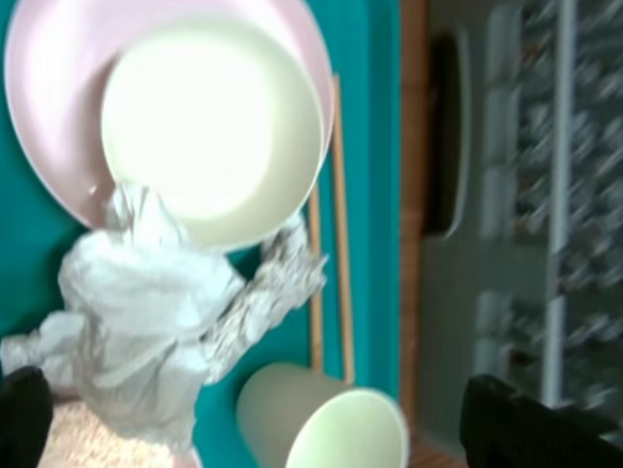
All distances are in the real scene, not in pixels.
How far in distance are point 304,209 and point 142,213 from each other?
5.29 inches

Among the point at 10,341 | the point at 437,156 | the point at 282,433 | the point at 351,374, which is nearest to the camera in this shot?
the point at 10,341

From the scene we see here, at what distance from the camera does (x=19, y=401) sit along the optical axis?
0.258 ft

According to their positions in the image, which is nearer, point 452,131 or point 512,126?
point 512,126

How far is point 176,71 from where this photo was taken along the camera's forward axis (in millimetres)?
257

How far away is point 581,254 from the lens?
452mm

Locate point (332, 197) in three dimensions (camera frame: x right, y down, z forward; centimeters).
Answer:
(1.3, -2.5, 33.1)

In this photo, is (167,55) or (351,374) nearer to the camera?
(167,55)

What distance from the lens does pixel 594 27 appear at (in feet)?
1.45

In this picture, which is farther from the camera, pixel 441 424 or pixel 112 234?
pixel 441 424

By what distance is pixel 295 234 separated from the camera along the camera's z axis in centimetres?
29.3

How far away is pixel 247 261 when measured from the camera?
11.79 inches

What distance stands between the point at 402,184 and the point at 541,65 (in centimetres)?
11.6

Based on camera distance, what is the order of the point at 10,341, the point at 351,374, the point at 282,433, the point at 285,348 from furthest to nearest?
the point at 351,374 → the point at 285,348 → the point at 282,433 → the point at 10,341

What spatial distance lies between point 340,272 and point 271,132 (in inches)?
4.27

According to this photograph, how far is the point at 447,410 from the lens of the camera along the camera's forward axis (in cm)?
36.4

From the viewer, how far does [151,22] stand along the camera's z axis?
257mm

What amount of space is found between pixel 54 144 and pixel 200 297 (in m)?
0.11

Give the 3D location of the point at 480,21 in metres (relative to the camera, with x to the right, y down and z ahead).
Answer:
(0.115, -0.146, 0.338)

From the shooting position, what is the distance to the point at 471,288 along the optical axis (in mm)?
347

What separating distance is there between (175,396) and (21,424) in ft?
0.49

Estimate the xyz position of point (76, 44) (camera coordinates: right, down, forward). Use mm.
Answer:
(-123, -99, 235)

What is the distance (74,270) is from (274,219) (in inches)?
4.18
